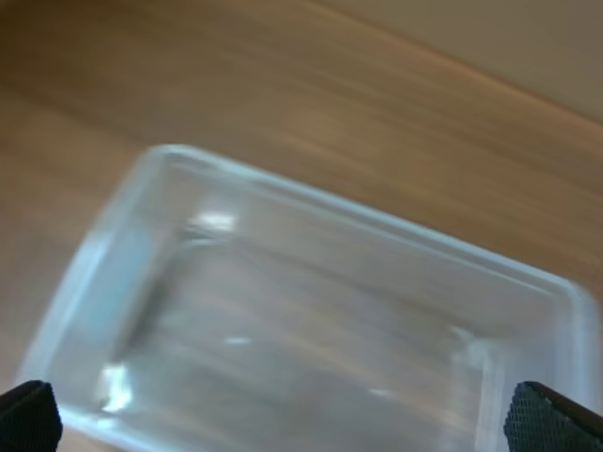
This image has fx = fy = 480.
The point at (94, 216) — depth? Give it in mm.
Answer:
Approximately 402mm
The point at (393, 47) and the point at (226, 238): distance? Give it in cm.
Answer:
Approximately 30.2cm
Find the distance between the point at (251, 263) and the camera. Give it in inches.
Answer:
Approximately 15.9in
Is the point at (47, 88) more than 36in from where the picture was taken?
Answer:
No
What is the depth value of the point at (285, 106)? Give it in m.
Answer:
Approximately 0.485m
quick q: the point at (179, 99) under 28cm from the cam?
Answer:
No
